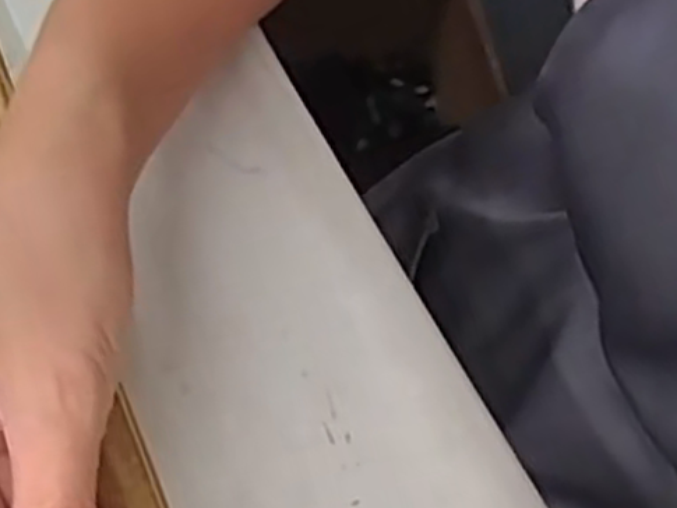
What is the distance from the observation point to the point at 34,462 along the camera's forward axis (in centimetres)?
21.9

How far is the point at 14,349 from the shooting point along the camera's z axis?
0.219 m

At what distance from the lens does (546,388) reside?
0.388 meters

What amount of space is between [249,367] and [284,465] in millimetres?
32

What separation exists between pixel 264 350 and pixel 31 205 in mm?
105

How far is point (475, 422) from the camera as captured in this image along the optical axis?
12.14 inches

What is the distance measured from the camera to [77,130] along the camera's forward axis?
0.248m

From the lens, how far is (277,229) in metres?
0.334

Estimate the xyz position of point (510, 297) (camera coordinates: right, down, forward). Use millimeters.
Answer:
(64, 18, 416)

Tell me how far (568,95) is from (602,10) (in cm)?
2.9

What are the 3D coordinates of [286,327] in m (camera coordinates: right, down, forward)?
(-0.017, 0.023, 0.320)

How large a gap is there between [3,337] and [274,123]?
15.9 centimetres

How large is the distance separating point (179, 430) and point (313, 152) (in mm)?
108

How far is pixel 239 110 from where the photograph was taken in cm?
35.4

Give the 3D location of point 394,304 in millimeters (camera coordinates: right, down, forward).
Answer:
(16, 16, 326)

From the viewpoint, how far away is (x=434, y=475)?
11.77 inches

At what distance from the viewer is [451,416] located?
30.9 cm
